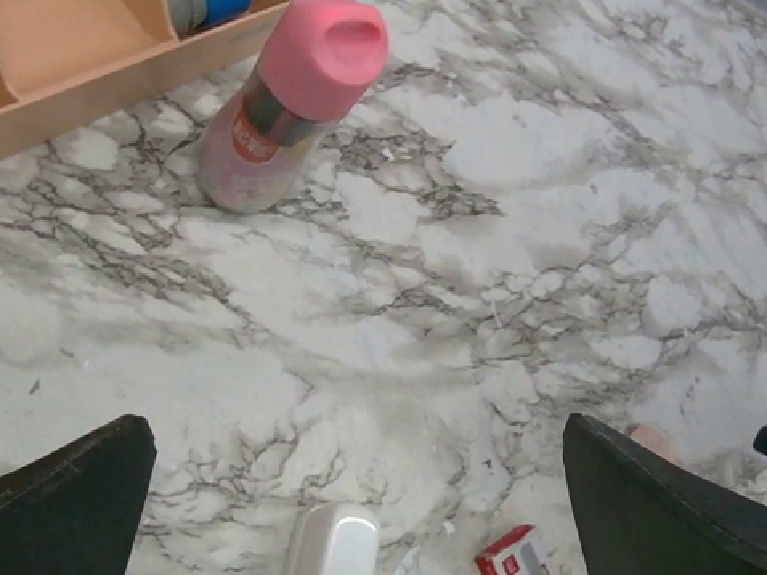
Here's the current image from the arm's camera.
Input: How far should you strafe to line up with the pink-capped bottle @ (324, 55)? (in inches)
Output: 0.6 in left.
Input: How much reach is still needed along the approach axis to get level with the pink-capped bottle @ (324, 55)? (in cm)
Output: Roughly 16.1 cm.
